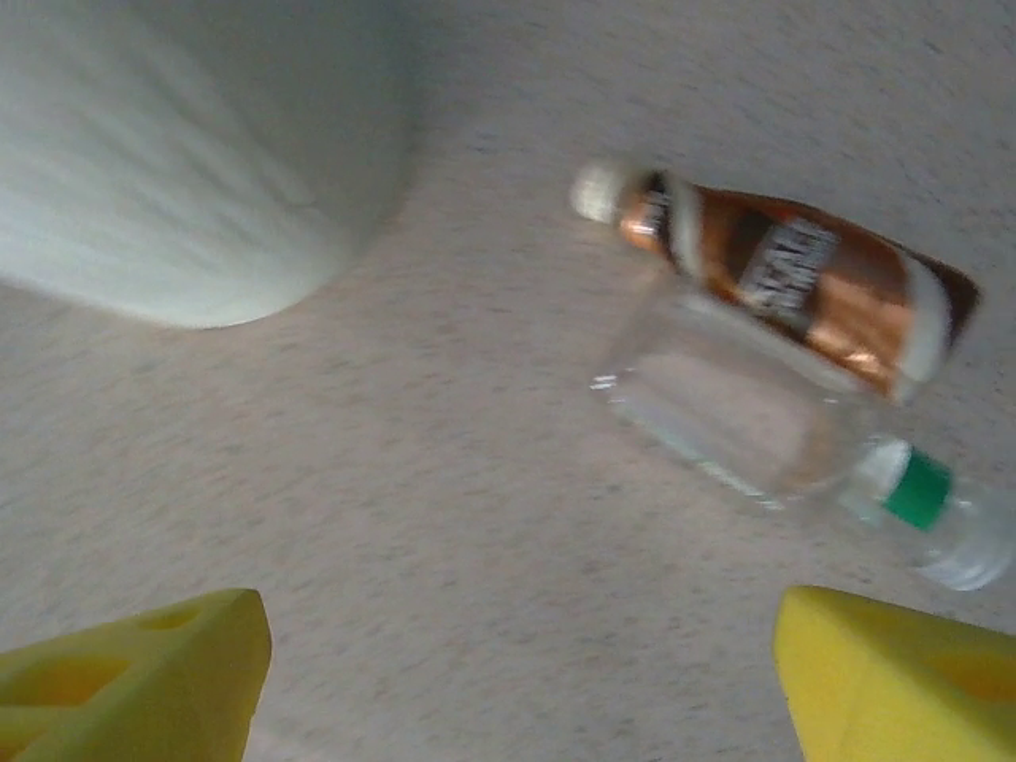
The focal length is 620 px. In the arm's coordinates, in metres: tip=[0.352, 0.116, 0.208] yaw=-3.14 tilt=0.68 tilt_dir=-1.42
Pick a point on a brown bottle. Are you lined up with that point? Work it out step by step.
Brown bottle: at (883, 310)
Going straight down, the gripper lands at: (567, 552)
Error right in the image ≈ 0.119 m
Error up in the image ≈ 0.088 m
Image right, in the arm's axes = (cos(yaw), sin(yaw)) = (cos(-3.14), sin(-3.14)) = (-1.000, -0.002)
Image up, in the arm's axes = (-sin(yaw), cos(yaw)) = (0.002, -1.000)
Move = error right * image right + error up * image up = 0.119 * (-1.000, -0.002) + 0.088 * (0.002, -1.000) = (-0.119, -0.088) m
Target = tip + move = (0.352, 0.116) + (-0.119, -0.088) = (0.233, 0.028) m
Distance to move = sqrt((-0.119)^2 + (-0.088)^2) = 0.148 m
Lined up (within 0.02 m)? 0.148 >= 0.02, so no
